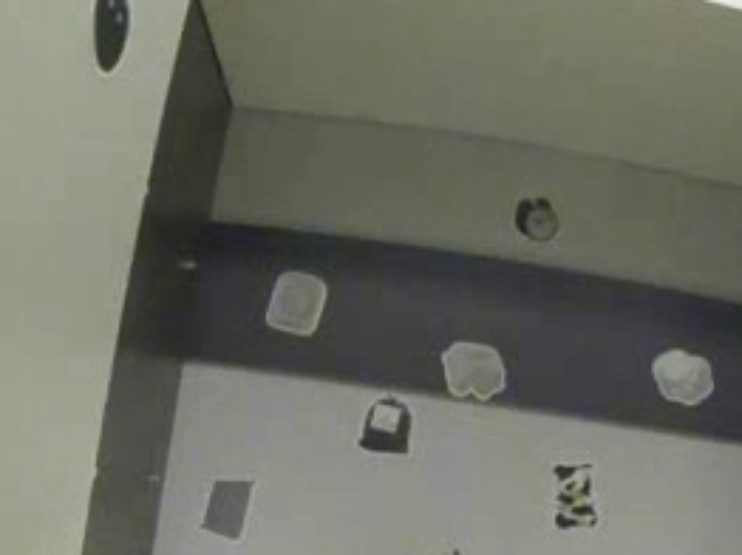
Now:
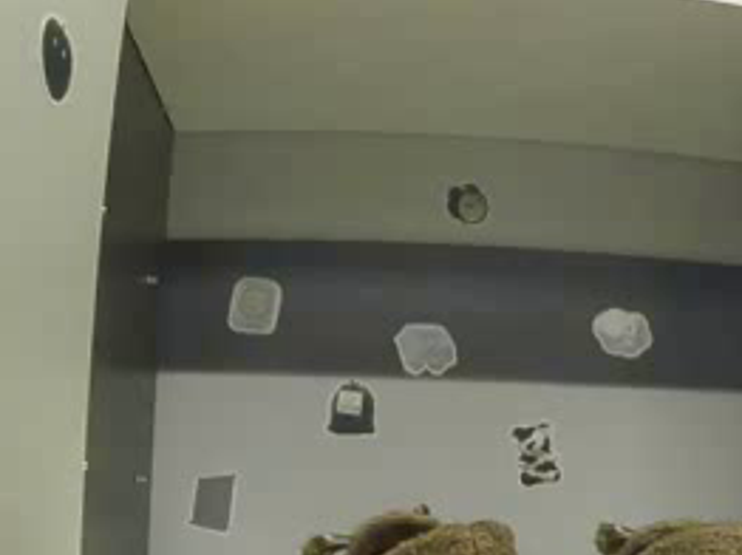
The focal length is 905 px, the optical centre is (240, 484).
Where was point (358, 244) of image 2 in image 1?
[415, 250]
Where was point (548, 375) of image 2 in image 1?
[598, 412]
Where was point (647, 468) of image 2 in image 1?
[688, 524]
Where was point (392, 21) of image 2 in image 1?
[489, 16]
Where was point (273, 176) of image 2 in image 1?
[334, 166]
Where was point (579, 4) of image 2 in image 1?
[695, 22]
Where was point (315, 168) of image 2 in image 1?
[382, 164]
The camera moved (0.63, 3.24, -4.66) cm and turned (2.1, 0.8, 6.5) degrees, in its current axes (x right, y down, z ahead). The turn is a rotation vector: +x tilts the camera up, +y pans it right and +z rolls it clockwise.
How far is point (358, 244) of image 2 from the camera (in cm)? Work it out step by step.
In image 1: (415, 250)
Lens distortion: too large to triangulate
Estimated depth ~ 68.2 cm
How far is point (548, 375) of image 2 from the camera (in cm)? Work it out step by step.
In image 1: (598, 412)
Lens distortion: too large to triangulate
Estimated depth ~ 68.0 cm
